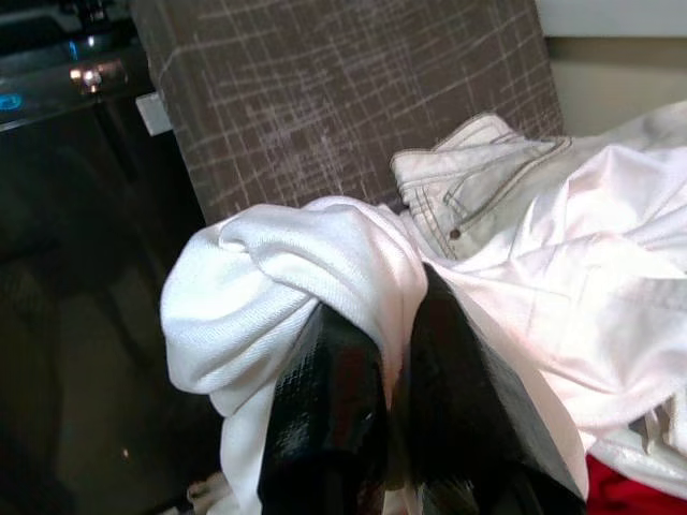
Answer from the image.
[request] Please tell me whether the surface at x=397, y=279 or the surface at x=392, y=135 is farther from the camera. Use a full sentence.
[reply] Out of the surface at x=397, y=279 and the surface at x=392, y=135, the one further from the camera is the surface at x=392, y=135.
[request] Judge whether the white clothes at x=323, y=269 lies more than 14 cm away from the camera. (yes/no)
[reply] no
[request] How far off is the surface at x=151, y=244 from whoever took this picture? Round it. Use a full sentence.
[reply] As far as I can tell, the surface at x=151, y=244 is 64 cm from the camera.
[request] how far away is the surface at x=306, y=142 from the camera in this shot
Round it. Use a full sentence.
[reply] The surface at x=306, y=142 appears at a camera distance of 38 cm.
[request] Estimate the distance that separates the white clothes at x=323, y=269 and the surface at x=151, y=244. Round it. Use a full sentence.
[reply] A straight line from the white clothes at x=323, y=269 to the surface at x=151, y=244 would be 63 cm long.
[request] I want to know how far the surface at x=418, y=289 is from the surface at x=287, y=16. Round it. Use a full sentence.
[reply] Going straight from the surface at x=418, y=289 to the surface at x=287, y=16 covers 35 cm.
[request] Next, the distance between the surface at x=397, y=279 and the surface at x=306, y=142. Round it. Use a full sentence.
[reply] The distance separating the surface at x=397, y=279 and the surface at x=306, y=142 is roughly 32 cm.
[request] What's the distance from my viewpoint to the surface at x=287, y=16? Round it. Use a full sentence.
[reply] The surface at x=287, y=16 lies at roughly 36 cm from the camera.
